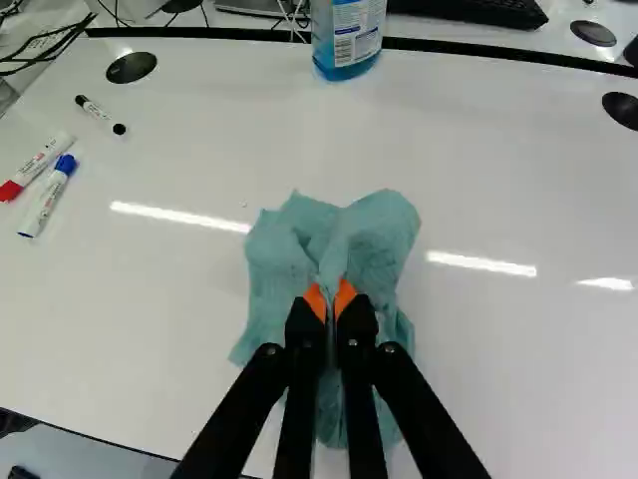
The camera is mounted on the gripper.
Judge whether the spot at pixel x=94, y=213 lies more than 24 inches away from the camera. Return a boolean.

False

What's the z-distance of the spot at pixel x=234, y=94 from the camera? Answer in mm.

That's 376 millimeters.

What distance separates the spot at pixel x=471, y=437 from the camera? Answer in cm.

About 20 centimeters.

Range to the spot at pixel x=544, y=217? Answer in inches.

I'd estimate 11 inches.

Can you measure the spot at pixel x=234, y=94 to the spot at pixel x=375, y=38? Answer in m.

I get 0.23 meters.

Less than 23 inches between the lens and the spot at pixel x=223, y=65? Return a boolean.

True

